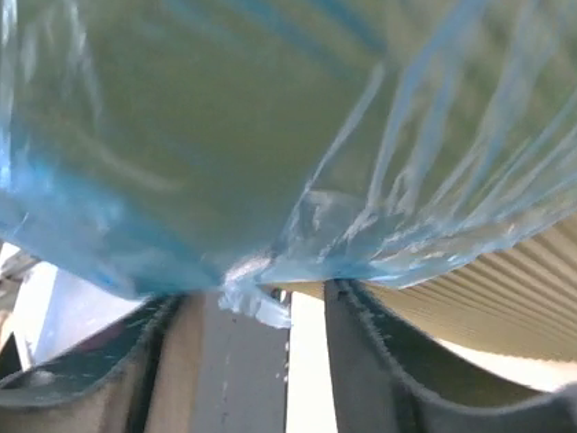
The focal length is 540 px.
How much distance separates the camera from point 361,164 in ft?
0.296

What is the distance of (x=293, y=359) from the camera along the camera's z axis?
40.6cm

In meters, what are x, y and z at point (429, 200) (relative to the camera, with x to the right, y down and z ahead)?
(0.026, -0.003, 0.102)

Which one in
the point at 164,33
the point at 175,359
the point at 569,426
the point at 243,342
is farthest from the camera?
the point at 243,342

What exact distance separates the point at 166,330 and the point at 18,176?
3.6 cm

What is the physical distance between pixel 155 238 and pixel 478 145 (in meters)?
0.059

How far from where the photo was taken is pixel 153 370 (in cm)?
8.0

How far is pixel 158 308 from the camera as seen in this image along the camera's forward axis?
0.350ft

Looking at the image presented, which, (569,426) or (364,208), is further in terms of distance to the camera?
(364,208)

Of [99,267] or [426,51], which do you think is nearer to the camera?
[426,51]

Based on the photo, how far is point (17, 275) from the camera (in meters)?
0.879

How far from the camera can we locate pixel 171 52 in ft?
0.232

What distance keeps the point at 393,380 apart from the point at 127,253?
2.06 inches

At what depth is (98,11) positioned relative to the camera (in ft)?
0.215

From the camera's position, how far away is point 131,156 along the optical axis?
0.081m

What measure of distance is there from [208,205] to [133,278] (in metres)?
0.027

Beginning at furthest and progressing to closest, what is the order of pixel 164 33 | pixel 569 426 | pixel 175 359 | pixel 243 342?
pixel 243 342 > pixel 175 359 > pixel 164 33 > pixel 569 426

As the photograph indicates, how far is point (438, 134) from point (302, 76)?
0.091 feet

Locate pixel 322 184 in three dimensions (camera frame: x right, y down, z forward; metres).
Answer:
(0.006, -0.005, 0.091)

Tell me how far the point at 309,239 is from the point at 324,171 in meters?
0.018

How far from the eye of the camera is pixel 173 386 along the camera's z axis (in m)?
0.095

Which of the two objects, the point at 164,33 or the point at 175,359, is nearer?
the point at 164,33

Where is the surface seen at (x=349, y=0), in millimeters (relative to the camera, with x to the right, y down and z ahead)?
(8, -28, 70)
